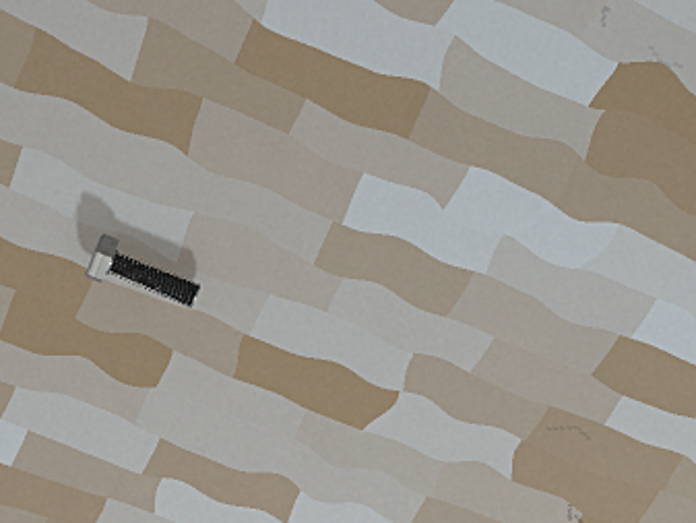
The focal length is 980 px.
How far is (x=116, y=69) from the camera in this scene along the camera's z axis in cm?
19.9

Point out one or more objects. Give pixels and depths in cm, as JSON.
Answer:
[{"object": "bolt", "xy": [139, 273], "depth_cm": 20.7}]

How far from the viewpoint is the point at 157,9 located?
0.196 meters

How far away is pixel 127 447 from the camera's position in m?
0.228

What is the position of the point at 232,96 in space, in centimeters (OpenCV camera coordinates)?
(-2.4, -3.4, 20.3)

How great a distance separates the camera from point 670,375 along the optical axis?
0.234m

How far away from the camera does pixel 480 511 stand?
0.796 feet

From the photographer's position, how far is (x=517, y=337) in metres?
0.227

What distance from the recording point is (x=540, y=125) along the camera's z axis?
211 millimetres

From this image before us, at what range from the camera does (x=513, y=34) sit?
204 mm
